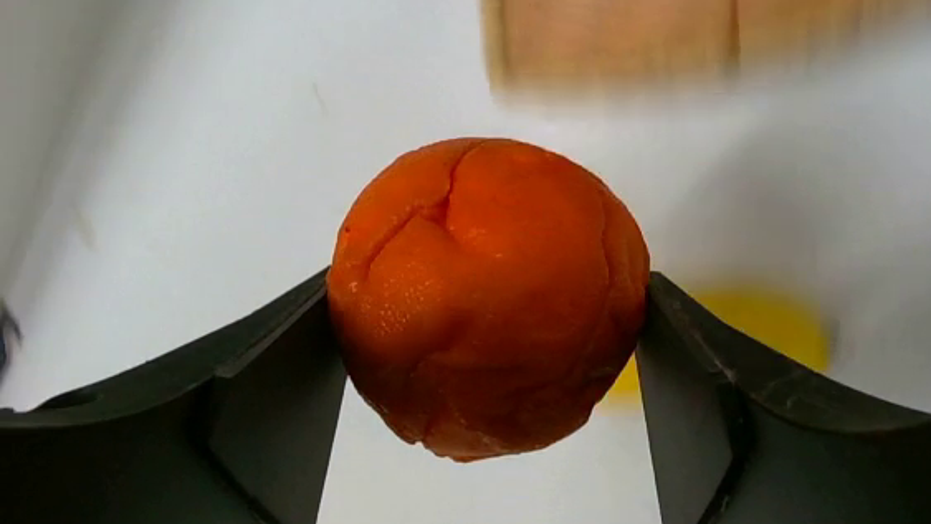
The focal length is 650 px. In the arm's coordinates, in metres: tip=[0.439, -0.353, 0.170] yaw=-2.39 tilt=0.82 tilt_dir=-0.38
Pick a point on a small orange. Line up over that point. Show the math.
Small orange: at (486, 278)
Spot straight below the gripper: (652, 197)
Error right in the image ≈ 0.021 m (as if seen from straight overhead; perspective puts the point's pixel left of the landing spot)
Error up in the image ≈ 0.014 m (as if seen from straight overhead; perspective puts the point's pixel below the landing spot)
Image right, in the arm's axes = (cos(yaw), sin(yaw)) = (cos(-2.39), sin(-2.39)) = (-0.731, -0.683)
Image up, in the arm's axes = (-sin(yaw), cos(yaw)) = (0.683, -0.731)
Move = error right * image right + error up * image up = 0.021 * (-0.731, -0.683) + 0.014 * (0.683, -0.731) = (-0.006, -0.025) m
New position = tip + move = (0.439, -0.353) + (-0.006, -0.025) = (0.433, -0.378) m
Distance to move = sqrt((-0.006)^2 + (-0.025)^2) = 0.026 m
Already lined up (within 0.02 m)? 0.026 >= 0.02, so no
